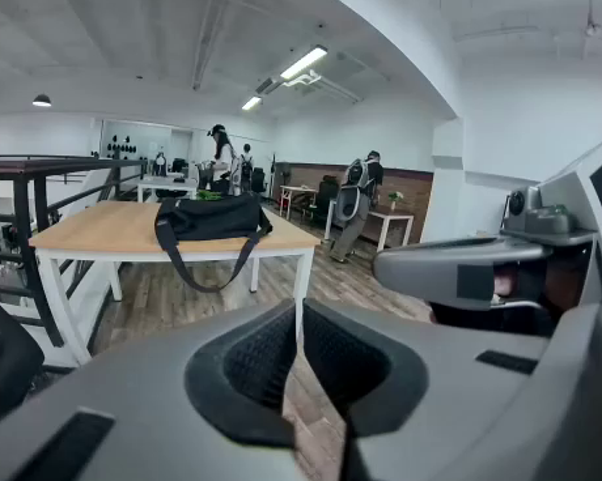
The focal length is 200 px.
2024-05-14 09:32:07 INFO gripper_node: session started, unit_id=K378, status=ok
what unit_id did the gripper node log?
K378
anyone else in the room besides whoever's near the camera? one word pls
Yes
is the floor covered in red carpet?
no, it's wood-look planks
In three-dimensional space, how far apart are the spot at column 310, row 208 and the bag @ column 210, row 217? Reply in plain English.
Straight-line distance, the spot at column 310, row 208 to the bag @ column 210, row 217: 3.49 meters.
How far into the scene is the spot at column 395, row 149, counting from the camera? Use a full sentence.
In camera coordinates, the spot at column 395, row 149 has a depth of 2.88 meters.
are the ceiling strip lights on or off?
switched on
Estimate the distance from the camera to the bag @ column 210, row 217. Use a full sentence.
By my estimate, the bag @ column 210, row 217 is 0.75 meters from the camera.
